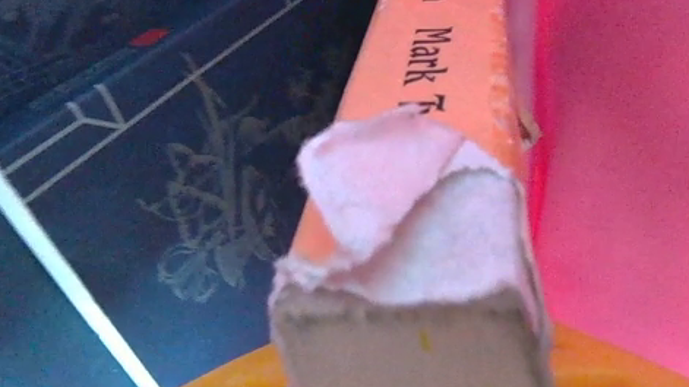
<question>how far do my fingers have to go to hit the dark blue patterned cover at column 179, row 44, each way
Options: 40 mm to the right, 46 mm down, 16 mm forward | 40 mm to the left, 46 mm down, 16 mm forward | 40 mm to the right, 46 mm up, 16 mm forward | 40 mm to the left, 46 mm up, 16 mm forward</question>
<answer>40 mm to the left, 46 mm up, 16 mm forward</answer>
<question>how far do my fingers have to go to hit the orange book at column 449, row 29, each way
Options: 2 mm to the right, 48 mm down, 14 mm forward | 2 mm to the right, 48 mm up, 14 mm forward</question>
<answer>2 mm to the right, 48 mm up, 14 mm forward</answer>
